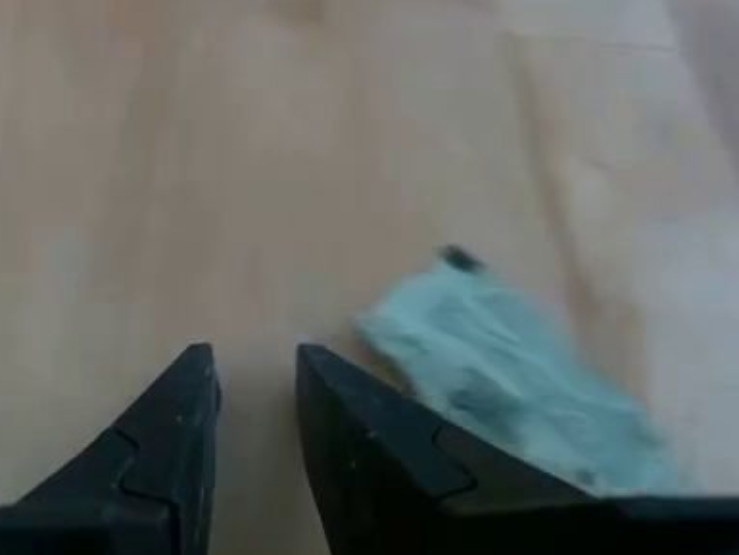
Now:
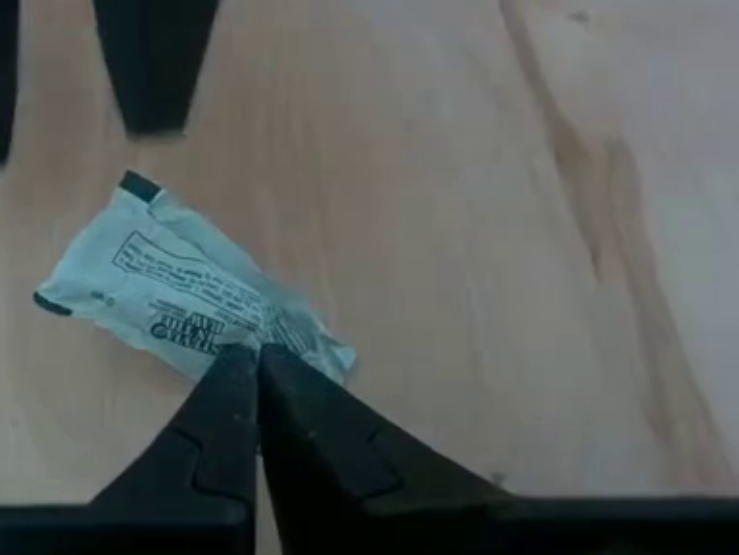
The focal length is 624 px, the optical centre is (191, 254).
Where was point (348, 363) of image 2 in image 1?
hidden
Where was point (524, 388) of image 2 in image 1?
hidden
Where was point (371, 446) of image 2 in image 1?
on the gripper
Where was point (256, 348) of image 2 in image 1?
on the gripper
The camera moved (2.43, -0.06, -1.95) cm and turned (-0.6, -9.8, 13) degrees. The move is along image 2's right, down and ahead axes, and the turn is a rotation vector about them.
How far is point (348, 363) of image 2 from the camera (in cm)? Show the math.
In image 1: hidden, so can't triangulate
Estimated depth ≈ 11.4 cm
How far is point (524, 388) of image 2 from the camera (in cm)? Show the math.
In image 1: hidden, so can't triangulate
Estimated depth ≈ 10.6 cm
